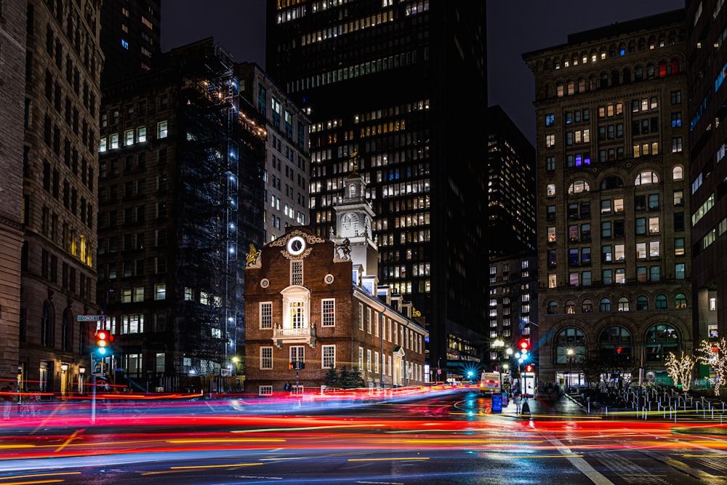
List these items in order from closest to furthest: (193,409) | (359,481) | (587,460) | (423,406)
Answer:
(359,481) → (587,460) → (193,409) → (423,406)

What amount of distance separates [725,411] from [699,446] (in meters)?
30.8

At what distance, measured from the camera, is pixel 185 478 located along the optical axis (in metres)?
15.0

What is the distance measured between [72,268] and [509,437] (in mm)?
45901

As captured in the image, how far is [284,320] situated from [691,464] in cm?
5895

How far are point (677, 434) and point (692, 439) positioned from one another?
8.07ft

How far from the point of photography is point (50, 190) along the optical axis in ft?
184

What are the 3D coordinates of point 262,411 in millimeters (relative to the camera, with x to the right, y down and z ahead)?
(-6373, 10675, 47219)

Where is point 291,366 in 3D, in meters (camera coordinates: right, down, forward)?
(-6.86, 11.83, 71.44)

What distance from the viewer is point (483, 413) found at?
44688 millimetres

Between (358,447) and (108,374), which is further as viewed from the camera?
(108,374)

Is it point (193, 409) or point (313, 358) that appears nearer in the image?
point (193, 409)

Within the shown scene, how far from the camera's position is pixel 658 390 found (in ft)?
257

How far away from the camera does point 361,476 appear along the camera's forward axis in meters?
15.5

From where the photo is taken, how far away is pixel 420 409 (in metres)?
52.5

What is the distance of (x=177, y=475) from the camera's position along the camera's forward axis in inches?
608

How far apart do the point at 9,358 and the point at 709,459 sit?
41167 millimetres

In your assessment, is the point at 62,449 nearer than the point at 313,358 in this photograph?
Yes

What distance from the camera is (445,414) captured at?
142ft

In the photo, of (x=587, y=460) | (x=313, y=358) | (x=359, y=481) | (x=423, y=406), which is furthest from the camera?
(x=313, y=358)

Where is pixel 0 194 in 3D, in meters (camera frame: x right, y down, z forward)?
(-22.65, -2.99, 46.53)

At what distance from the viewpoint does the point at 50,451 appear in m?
19.6

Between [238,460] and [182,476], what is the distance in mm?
2943
